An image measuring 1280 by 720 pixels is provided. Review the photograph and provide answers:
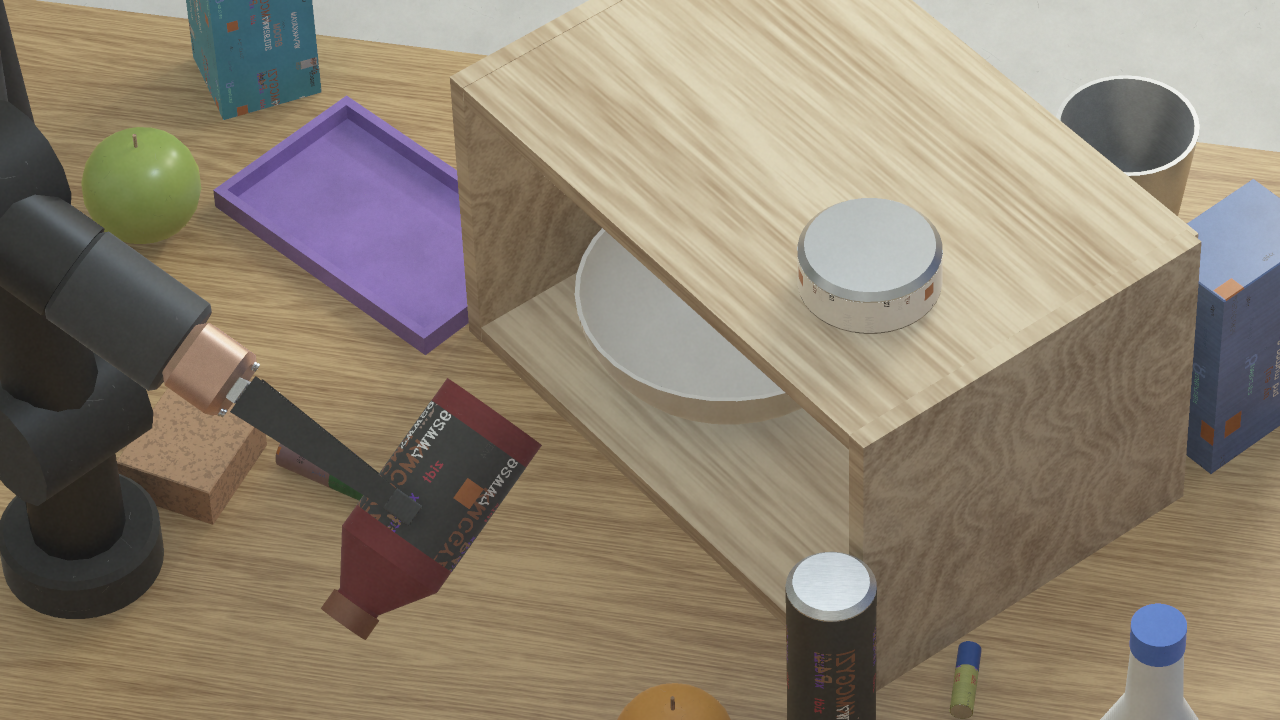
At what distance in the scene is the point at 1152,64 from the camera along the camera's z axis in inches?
177.84

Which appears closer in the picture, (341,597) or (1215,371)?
(341,597)

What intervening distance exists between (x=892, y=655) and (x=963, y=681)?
0.149ft

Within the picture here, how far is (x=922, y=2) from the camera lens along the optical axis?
458.0cm

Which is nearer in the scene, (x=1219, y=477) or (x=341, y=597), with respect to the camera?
(x=341, y=597)

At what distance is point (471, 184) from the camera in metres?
3.217

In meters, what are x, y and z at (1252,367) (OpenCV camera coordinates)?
(0.378, 0.005, 3.181)

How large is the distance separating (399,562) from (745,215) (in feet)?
1.346

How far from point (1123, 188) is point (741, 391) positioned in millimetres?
313

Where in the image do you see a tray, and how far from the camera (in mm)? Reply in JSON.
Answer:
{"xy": [362, 219], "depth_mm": 3396}

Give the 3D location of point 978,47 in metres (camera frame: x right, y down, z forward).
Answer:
(0.298, -0.275, 4.538)

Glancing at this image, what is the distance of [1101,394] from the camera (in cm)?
307.7

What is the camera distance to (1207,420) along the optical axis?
3.194 m

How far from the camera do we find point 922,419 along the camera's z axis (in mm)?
2965

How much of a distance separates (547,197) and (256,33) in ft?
0.887

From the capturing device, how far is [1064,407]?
120.42 inches

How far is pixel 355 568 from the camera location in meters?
2.780
